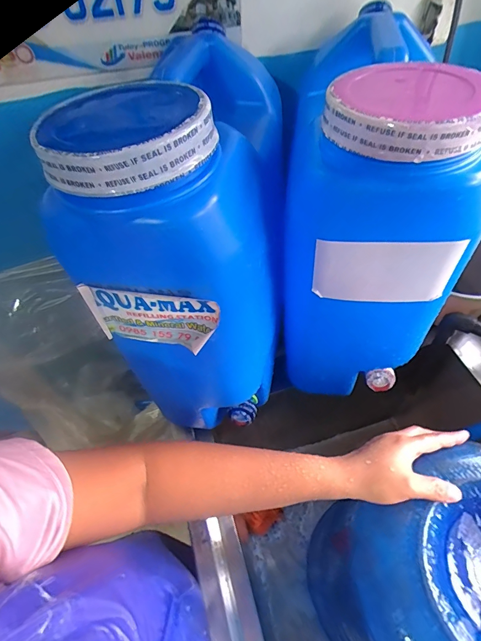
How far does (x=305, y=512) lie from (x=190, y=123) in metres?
0.786

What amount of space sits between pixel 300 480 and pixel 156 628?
0.169 meters

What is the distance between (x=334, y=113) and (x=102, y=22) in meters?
0.284

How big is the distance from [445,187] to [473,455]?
0.289 m

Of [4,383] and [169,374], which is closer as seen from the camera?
[169,374]

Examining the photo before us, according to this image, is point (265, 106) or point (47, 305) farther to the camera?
point (47, 305)

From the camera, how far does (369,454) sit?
368mm

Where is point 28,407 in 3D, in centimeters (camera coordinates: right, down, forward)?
(-37.1, 15.3, 61.8)

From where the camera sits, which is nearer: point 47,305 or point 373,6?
point 373,6

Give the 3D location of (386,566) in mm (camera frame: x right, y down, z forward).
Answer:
(135, 227, 327)

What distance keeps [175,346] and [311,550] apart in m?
0.500

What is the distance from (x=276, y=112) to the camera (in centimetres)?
41.0

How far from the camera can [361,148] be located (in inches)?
10.00

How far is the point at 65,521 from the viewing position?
248mm

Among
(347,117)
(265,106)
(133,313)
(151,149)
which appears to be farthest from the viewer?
(265,106)

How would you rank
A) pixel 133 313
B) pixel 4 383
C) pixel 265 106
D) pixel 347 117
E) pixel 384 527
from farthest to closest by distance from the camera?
pixel 4 383 > pixel 265 106 > pixel 384 527 > pixel 133 313 > pixel 347 117

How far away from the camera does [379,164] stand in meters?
0.254

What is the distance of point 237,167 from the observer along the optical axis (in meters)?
0.284

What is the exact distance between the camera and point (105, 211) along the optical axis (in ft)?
0.753

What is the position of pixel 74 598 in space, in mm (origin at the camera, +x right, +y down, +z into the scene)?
(-102, 171, 217)

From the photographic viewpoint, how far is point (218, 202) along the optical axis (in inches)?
9.84

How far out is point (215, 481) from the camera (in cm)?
35.7

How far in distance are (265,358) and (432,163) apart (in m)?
0.253
